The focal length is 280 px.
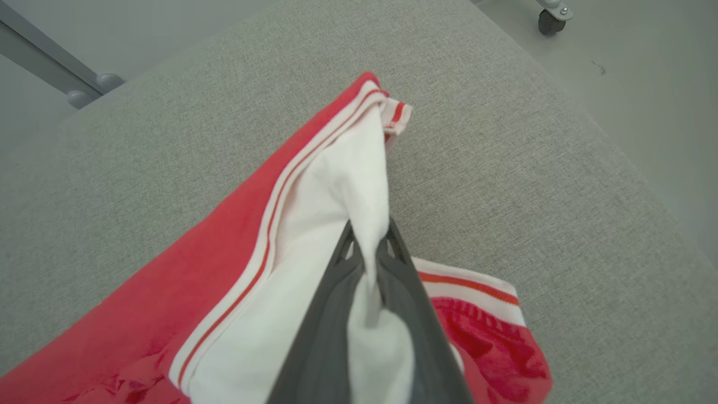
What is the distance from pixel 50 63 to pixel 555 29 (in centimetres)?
108.1

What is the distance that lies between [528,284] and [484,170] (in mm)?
78

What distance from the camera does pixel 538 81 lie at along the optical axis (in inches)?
8.54

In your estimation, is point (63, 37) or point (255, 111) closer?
point (255, 111)

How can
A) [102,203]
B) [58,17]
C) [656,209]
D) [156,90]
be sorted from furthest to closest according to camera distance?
[58,17], [156,90], [102,203], [656,209]

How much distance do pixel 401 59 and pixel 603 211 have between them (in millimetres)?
187

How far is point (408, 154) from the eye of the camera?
0.662ft

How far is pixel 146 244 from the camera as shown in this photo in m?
0.196

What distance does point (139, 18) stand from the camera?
450 mm

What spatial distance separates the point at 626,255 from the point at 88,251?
0.372m

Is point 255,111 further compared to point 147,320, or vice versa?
point 255,111

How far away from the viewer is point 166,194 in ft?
0.690

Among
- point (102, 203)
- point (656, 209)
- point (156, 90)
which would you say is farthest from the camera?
point (156, 90)

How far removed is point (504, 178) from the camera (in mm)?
190

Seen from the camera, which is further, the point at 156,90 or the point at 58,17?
the point at 58,17

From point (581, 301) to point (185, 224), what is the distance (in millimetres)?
264

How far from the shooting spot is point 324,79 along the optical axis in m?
0.235

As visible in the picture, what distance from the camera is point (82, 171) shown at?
233mm

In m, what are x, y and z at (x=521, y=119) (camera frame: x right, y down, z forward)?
(0.122, -0.061, 0.205)

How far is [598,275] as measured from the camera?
0.164m

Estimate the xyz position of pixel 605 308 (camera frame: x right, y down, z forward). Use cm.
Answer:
(14.7, 6.4, 15.8)

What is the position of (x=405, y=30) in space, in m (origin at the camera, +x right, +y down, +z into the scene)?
(0.044, -0.154, 0.249)
